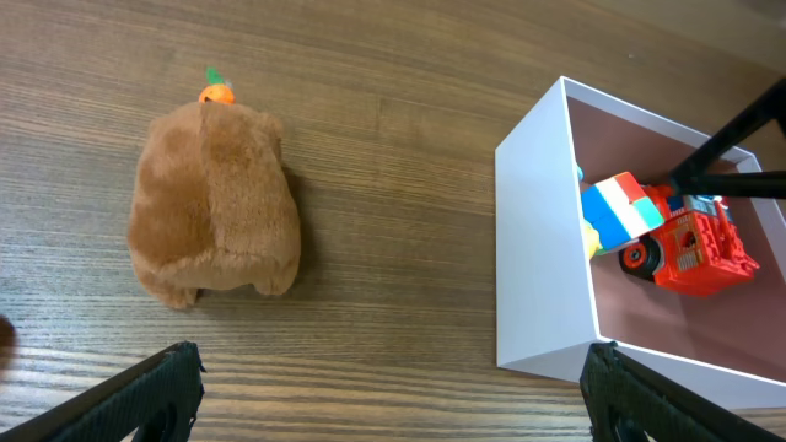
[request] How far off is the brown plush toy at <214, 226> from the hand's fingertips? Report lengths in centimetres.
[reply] 11.3
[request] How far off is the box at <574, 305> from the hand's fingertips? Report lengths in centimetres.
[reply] 14.8
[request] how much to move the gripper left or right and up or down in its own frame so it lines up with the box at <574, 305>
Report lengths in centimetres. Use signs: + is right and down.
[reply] (9.5, 5.8)
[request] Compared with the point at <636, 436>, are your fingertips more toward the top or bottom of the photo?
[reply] top
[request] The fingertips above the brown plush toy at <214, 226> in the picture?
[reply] no
